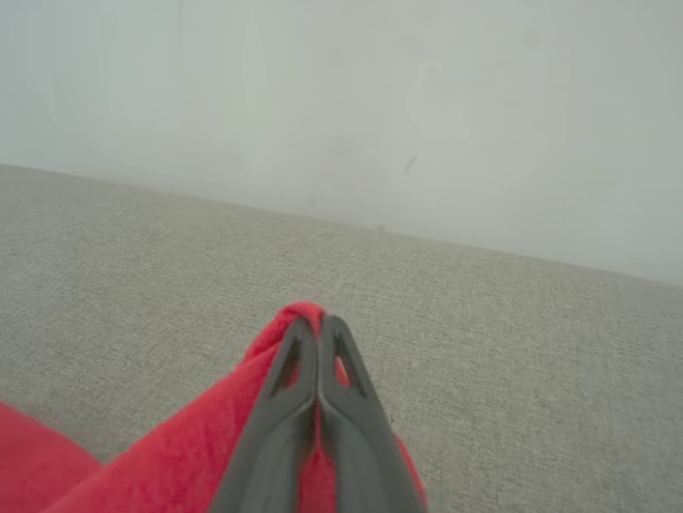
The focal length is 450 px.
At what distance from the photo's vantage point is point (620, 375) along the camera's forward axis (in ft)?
0.739

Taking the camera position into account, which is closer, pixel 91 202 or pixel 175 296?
pixel 175 296

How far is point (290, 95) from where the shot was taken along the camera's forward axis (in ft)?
1.605

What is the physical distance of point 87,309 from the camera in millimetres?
249

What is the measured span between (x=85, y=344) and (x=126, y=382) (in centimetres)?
4.0

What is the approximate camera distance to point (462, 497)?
0.545 feet

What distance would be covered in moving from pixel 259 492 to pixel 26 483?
13.2 cm

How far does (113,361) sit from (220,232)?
141 millimetres

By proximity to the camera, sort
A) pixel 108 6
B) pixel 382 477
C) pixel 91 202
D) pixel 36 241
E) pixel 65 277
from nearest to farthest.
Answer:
pixel 382 477 < pixel 65 277 < pixel 36 241 < pixel 91 202 < pixel 108 6

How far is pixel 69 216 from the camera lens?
0.350 m

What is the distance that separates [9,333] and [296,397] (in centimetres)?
22.8

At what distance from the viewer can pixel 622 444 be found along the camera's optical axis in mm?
189

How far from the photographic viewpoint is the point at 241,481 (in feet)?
0.198

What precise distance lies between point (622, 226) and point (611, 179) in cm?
5.2

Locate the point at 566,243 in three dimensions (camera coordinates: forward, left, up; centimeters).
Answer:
(47.7, -23.6, 1.4)

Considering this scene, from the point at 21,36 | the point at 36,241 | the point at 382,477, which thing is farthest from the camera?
the point at 21,36

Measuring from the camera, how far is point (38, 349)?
221mm

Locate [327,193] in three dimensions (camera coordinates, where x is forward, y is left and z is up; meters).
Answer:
(0.538, 0.017, 0.074)

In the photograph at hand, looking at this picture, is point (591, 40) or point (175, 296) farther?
point (591, 40)

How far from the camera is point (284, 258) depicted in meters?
0.307

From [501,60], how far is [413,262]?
0.224m

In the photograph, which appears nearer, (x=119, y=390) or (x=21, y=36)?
(x=119, y=390)

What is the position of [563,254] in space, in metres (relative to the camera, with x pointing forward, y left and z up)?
(0.484, -0.237, 0.002)
